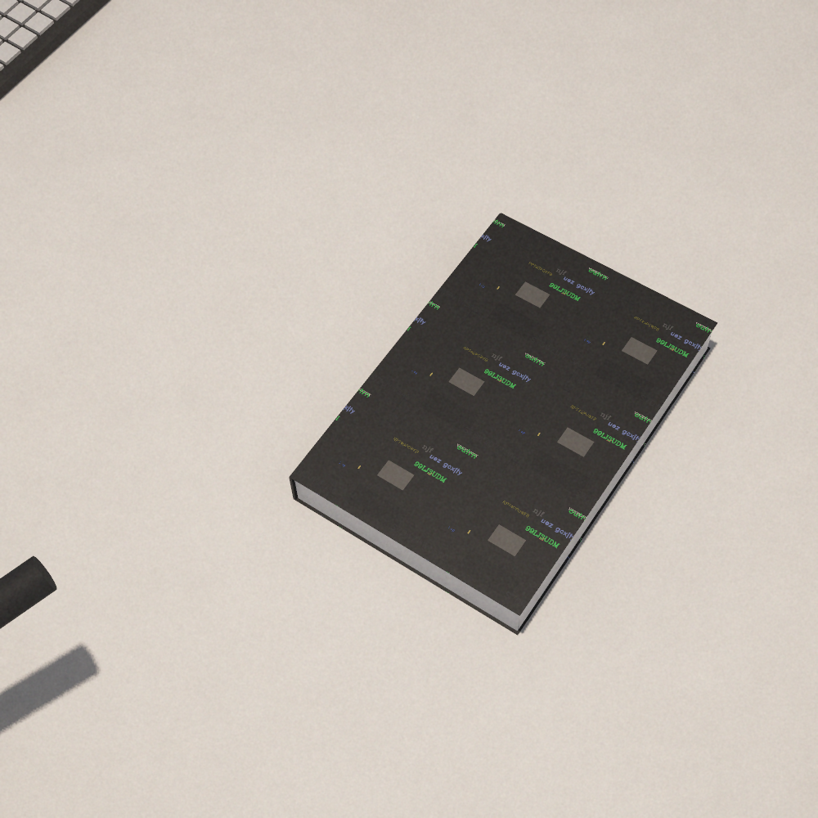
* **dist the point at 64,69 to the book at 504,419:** 47.5 cm.
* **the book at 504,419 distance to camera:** 93.6 cm.
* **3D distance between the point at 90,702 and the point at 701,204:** 55.0 cm.
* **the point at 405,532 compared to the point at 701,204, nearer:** The point at 405,532.
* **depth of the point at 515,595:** 87.4 cm.
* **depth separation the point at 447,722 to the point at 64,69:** 27.4 cm.
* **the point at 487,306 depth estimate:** 98.0 cm.
